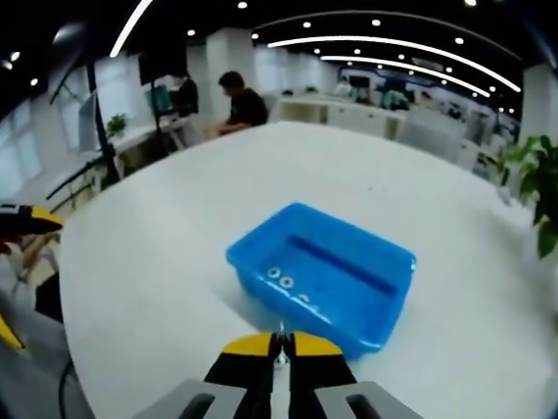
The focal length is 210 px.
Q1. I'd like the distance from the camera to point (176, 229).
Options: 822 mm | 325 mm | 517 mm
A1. 325 mm

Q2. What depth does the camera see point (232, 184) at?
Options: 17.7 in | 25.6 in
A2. 17.7 in

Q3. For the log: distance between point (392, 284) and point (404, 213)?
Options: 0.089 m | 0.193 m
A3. 0.193 m

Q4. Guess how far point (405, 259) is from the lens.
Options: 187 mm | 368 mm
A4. 187 mm

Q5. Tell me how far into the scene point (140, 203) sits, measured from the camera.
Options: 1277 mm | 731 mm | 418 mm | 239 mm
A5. 418 mm

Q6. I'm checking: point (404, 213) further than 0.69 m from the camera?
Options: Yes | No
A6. No

